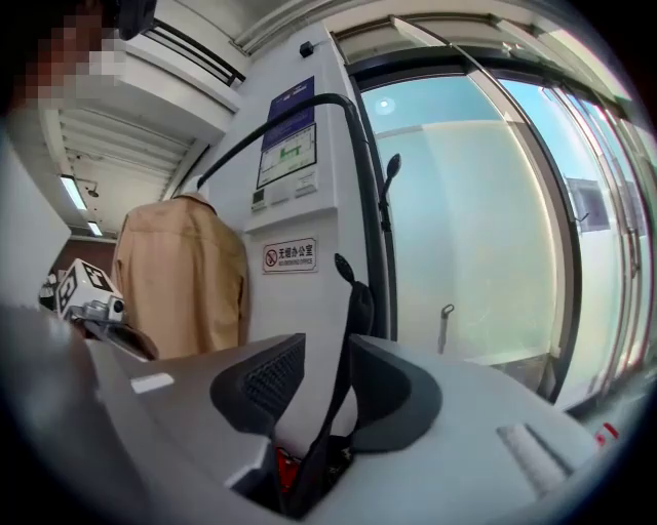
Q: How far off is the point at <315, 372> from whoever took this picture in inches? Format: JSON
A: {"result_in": 18.3}
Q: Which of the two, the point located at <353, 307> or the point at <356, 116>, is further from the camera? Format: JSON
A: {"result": "point at <356, 116>"}
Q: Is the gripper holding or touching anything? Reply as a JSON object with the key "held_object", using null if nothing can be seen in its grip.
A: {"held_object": null}
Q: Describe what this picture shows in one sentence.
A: A fisheye view over a gripper shows an indoor space with a tan jacket hanging by a white wall that has signs on it, next to large frosted glass panels in dark frames.
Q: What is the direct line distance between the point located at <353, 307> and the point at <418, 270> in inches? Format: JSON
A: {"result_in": 25.1}
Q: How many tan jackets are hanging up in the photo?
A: There is one tan jacket.
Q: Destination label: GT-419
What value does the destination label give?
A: GT-419
